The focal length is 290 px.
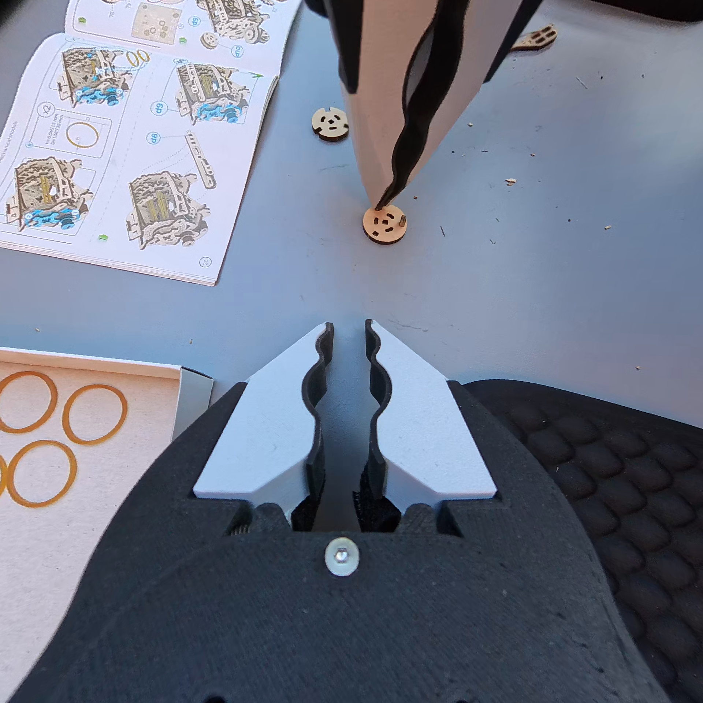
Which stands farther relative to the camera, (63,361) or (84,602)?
(63,361)

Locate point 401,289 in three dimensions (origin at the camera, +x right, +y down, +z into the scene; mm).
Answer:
(28, -35, 165)

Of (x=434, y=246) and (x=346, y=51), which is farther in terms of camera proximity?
(x=434, y=246)

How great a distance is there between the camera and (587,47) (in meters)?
0.223

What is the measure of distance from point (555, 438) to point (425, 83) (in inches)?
6.40

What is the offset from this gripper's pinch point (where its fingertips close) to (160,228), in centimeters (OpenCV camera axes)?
(-10.6, -5.4, 1.2)

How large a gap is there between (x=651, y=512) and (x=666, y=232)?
17.1 centimetres

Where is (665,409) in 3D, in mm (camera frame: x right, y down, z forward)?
(167, 31, 157)

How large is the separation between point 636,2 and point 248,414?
415 millimetres

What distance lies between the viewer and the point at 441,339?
6.27 inches

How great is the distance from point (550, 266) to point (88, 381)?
0.834 ft

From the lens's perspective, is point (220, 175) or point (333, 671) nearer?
point (333, 671)

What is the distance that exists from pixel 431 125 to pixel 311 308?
0.325 ft

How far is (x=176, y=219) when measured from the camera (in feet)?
0.545

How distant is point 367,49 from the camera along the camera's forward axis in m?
0.097

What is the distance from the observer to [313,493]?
0.078 metres

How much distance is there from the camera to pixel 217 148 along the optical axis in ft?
0.582

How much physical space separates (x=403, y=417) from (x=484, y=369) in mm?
94

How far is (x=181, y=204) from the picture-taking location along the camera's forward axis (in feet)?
0.553

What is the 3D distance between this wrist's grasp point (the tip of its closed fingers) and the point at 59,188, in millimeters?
182

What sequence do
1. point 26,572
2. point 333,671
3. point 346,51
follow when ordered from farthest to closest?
point 26,572
point 346,51
point 333,671

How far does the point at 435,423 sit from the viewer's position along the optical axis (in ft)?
0.262

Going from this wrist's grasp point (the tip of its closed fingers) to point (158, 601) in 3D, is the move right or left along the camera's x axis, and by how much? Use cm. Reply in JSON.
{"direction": "left", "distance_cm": 2.9}

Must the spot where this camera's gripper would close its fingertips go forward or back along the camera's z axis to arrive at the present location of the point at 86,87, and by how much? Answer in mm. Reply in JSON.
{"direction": "forward", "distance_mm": 25}

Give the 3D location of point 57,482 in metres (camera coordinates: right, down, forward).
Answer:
(-0.130, 0.058, 0.131)

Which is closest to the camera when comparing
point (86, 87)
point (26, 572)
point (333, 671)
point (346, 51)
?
point (333, 671)

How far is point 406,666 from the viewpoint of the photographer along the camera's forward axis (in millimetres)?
39
